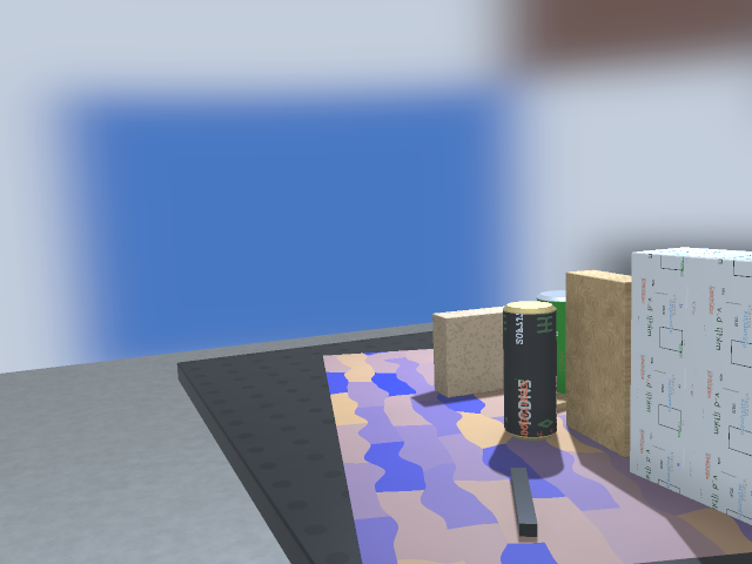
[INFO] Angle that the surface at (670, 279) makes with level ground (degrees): 90°
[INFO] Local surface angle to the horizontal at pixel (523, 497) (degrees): 0°
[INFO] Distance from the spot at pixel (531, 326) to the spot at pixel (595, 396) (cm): 9 centimeters
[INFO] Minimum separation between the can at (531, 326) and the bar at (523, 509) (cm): 9 centimeters
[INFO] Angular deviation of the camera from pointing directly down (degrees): 83°
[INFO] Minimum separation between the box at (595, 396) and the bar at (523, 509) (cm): 11 centimeters
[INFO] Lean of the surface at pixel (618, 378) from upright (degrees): 0°
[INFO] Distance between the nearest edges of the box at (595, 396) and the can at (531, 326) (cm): 2 centimeters
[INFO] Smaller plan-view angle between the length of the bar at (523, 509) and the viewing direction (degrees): 8°
